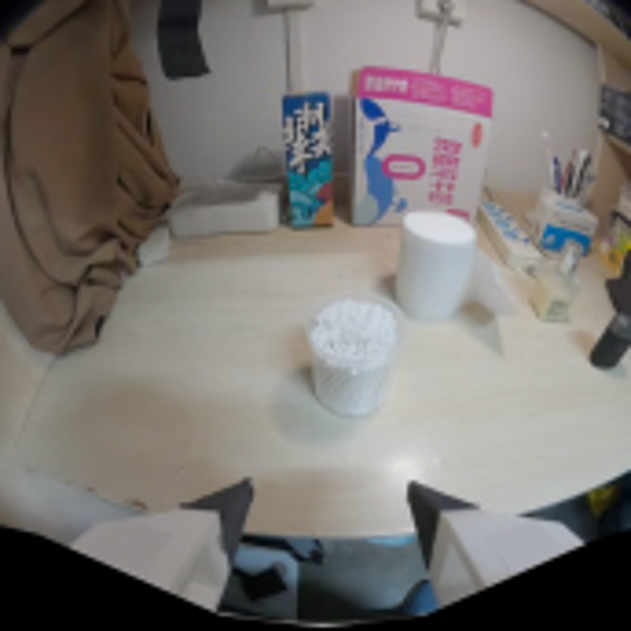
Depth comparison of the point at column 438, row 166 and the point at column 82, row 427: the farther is the point at column 438, row 166.
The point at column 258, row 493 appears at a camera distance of 8.8 in.
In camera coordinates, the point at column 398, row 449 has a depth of 9.8 in.
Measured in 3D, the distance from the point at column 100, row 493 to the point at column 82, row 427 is 3.4 in.
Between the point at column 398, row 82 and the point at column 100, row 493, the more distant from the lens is the point at column 398, row 82.
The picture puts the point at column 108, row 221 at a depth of 14.5 in.
